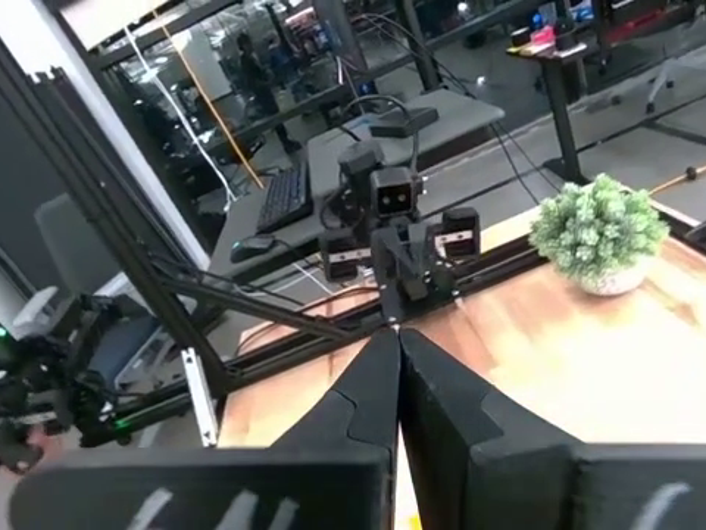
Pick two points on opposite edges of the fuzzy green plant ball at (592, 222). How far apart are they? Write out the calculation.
Real size ≈ 12.1 cm
Edges: (573, 184), (616, 270)
Size in pixels = sqrt((616 - 573)^2 + (270 - 184)^2) = 96 px
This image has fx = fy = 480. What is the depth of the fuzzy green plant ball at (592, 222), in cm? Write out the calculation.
Distance = focal length * real size / size in pixels = 480 * 12.1 / 96 = 60.5 cm
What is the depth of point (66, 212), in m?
2.05
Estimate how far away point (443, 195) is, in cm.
324.1
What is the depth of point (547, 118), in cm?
353.7
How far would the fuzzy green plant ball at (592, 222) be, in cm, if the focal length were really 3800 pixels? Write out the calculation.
Distance = focal length * real size / size in pixels = 3800 * 12.1 / 96 = 479.0 cm
